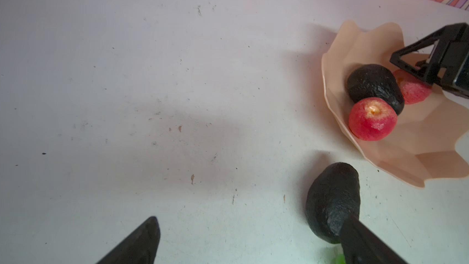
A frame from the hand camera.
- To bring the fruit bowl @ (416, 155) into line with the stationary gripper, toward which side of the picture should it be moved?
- Left
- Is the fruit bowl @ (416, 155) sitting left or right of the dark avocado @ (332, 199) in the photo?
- Right
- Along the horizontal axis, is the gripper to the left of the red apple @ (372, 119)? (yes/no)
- Yes
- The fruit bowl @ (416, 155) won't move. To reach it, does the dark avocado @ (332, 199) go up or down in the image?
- Up
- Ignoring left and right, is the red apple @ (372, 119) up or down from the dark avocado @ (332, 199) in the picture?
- Up
